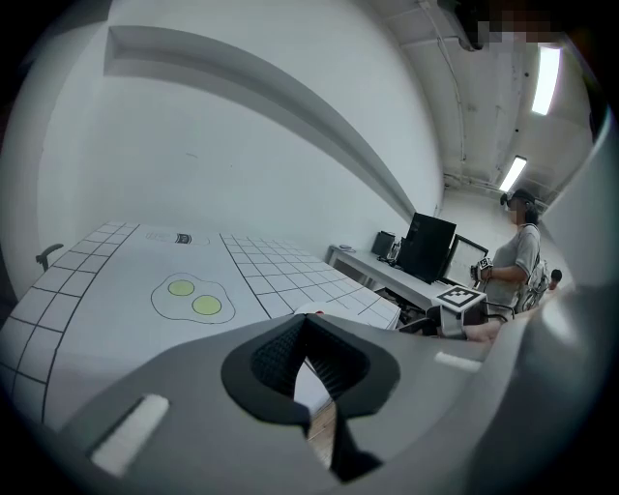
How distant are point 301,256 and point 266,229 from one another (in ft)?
0.84

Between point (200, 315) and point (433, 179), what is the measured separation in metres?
3.21

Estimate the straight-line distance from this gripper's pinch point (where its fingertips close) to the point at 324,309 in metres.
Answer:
0.20

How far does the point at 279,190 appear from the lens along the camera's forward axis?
2.223ft

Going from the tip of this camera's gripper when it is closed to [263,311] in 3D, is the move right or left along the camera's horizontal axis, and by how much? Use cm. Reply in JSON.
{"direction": "left", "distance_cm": 8.7}

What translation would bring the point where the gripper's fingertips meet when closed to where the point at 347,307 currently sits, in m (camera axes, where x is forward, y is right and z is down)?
(0.216, 0.086, 0.093)

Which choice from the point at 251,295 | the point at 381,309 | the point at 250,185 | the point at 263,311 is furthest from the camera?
the point at 250,185

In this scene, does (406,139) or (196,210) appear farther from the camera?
(406,139)

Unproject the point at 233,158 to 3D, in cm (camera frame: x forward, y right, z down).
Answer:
(49.9, -30.1, -35.9)

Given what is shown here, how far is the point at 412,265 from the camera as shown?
0.96 meters

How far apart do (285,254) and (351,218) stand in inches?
29.24

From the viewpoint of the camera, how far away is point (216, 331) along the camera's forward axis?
0.17 m

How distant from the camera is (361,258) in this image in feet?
3.37

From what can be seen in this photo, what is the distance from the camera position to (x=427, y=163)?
152.7 centimetres

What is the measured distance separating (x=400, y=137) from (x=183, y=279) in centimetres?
159.4

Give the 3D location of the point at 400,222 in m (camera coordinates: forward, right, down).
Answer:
(1.797, 1.274, -0.330)

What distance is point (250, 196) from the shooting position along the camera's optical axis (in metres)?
0.60

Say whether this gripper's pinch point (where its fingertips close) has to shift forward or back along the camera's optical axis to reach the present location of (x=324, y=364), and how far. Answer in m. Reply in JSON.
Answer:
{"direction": "back", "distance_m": 0.029}

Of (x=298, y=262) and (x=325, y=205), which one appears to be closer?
(x=298, y=262)

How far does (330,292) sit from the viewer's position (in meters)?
0.38

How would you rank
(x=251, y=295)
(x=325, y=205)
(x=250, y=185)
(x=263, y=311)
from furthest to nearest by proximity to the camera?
1. (x=325, y=205)
2. (x=250, y=185)
3. (x=251, y=295)
4. (x=263, y=311)

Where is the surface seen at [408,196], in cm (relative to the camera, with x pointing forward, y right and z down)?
(134.8, 108.3, -54.1)

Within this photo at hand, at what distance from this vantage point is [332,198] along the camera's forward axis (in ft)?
2.98

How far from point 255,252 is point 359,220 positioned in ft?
3.14

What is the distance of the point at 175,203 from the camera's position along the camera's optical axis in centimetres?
42.9

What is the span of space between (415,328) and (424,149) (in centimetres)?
221.4

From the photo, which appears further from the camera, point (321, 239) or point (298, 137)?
point (321, 239)
